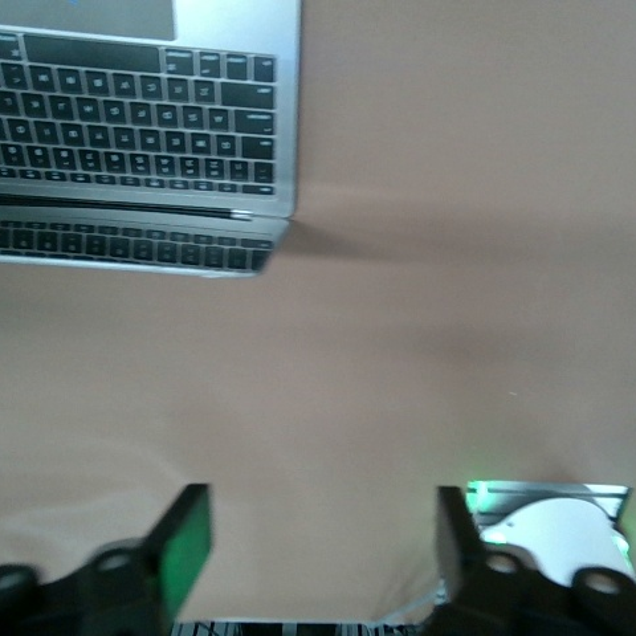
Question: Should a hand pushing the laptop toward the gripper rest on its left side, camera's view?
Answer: yes

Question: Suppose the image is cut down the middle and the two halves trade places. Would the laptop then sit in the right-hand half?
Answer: yes

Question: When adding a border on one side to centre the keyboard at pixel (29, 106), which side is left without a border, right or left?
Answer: right

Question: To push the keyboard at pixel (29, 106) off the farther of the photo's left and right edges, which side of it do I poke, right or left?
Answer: left

